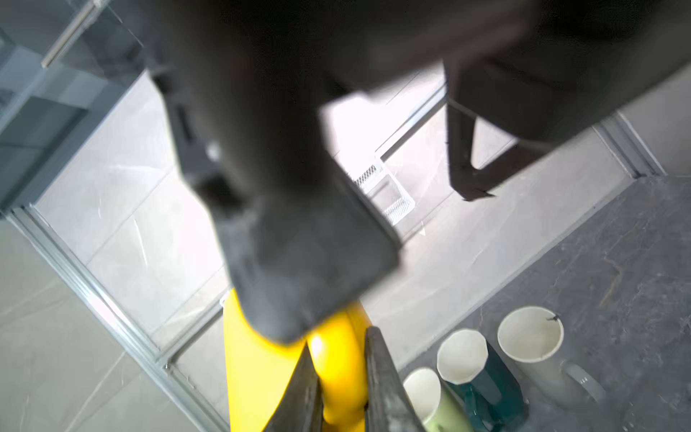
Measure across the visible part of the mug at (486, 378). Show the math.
Actual size ≈ 8.1 cm
Opposite edges: (459, 396), (506, 367)
Size in pixels = √((506 - 459)² + (396 - 367)²) = 55 px
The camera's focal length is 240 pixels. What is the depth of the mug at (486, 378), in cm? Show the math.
Distance = focal length × actual size / size in pixels = 240 × 8.1 / 55 = 35.3 cm
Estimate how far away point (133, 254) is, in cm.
65.6
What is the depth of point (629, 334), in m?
0.33
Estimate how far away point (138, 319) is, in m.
0.67
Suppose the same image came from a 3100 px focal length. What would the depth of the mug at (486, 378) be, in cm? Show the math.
Distance = focal length × actual size / size in pixels = 3100 × 8.1 / 55 = 456.5 cm
